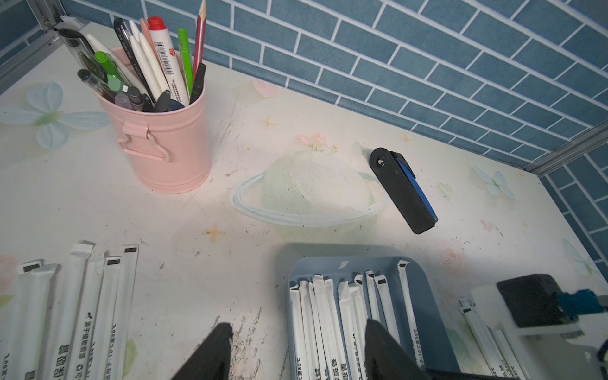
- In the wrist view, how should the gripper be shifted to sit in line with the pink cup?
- 129 millimeters left, then 46 millimeters up
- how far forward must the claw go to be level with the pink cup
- 145 millimeters
